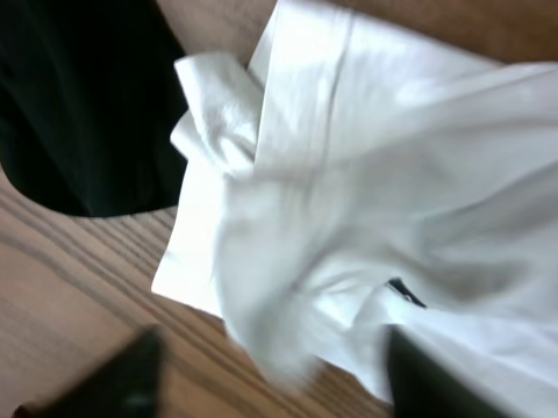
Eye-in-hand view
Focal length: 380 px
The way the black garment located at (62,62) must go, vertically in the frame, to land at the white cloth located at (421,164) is down.
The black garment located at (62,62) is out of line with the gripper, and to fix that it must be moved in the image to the right.
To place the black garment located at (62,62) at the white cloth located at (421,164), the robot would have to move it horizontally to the right in the image.
